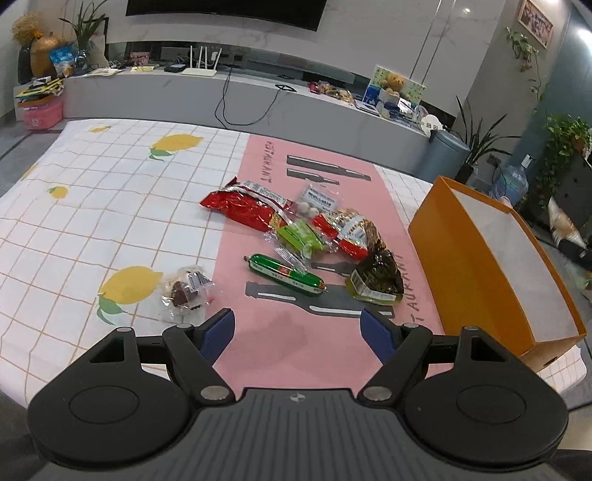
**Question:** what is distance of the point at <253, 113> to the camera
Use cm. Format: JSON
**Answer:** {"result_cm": 138.0}

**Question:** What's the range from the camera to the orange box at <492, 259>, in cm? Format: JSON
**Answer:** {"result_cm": 25.1}

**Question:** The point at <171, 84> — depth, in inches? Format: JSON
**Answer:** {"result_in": 47.5}

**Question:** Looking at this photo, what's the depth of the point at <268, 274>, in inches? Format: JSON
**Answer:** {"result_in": 11.3}

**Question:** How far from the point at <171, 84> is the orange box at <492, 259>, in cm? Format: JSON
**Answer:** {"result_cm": 159.5}

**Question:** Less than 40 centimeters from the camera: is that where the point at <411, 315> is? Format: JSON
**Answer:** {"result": true}

